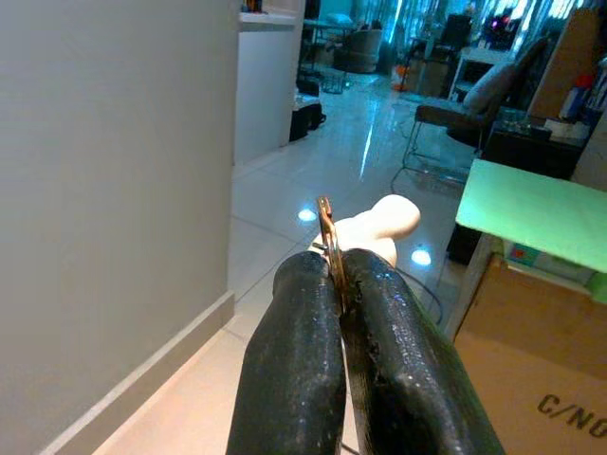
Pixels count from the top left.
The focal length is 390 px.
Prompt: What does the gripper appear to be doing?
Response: It seems to be holding a small metal item with a pale object attached or just behind it.

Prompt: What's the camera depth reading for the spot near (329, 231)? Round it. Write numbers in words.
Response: Four inches

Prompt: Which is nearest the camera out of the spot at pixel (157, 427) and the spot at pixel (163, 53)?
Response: The spot at pixel (163, 53)

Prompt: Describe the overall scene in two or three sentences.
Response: A black two-fingered gripper reaches into an indoor room with a shiny tiled floor and a plain wall on the left. A cardboard box and a pale green surface are on the right. Chairs and other furniture stand in the bluish-lit background near curtains.

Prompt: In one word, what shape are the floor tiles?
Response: Rectangular

